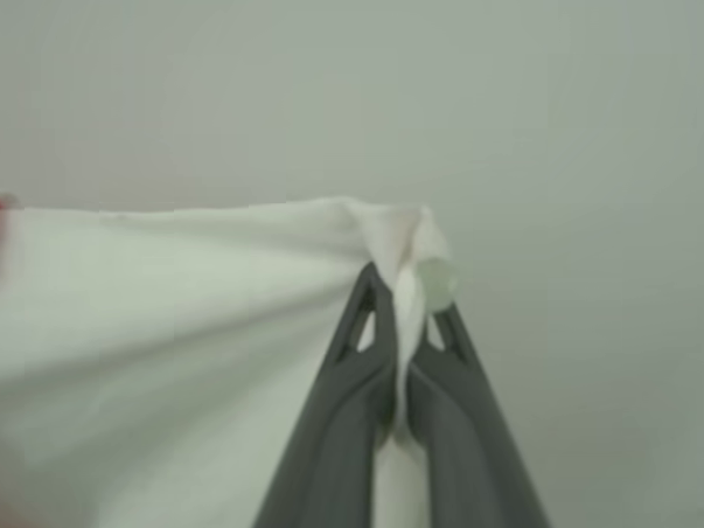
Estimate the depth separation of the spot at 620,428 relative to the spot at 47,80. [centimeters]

5.4 centimeters.

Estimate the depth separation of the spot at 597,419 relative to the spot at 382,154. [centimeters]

4.7 centimeters.

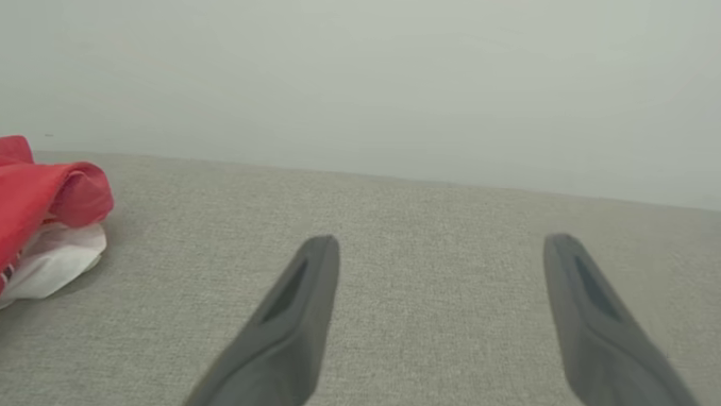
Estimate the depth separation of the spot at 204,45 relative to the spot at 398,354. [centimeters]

32.3 centimeters.

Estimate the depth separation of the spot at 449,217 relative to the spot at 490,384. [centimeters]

15.2 centimeters.

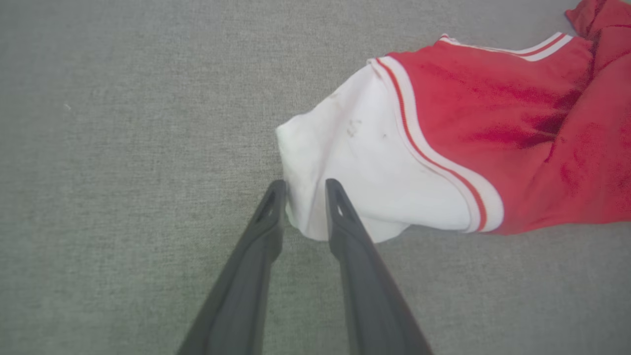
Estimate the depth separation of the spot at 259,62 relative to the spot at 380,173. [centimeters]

3.9 centimeters.

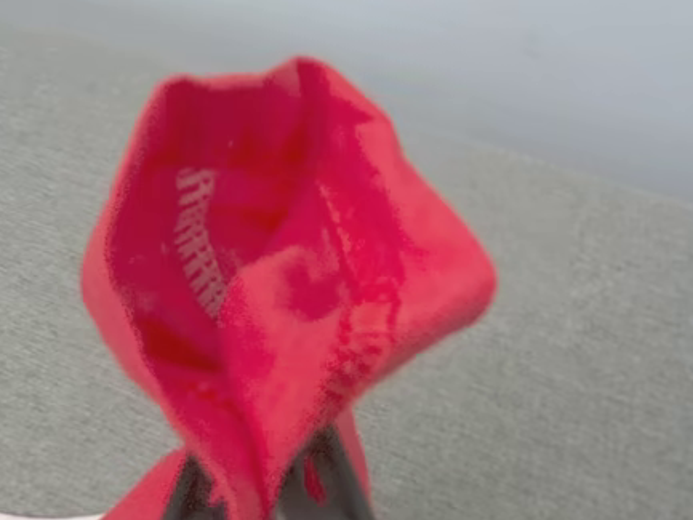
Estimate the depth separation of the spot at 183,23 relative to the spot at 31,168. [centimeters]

20.8 centimeters.

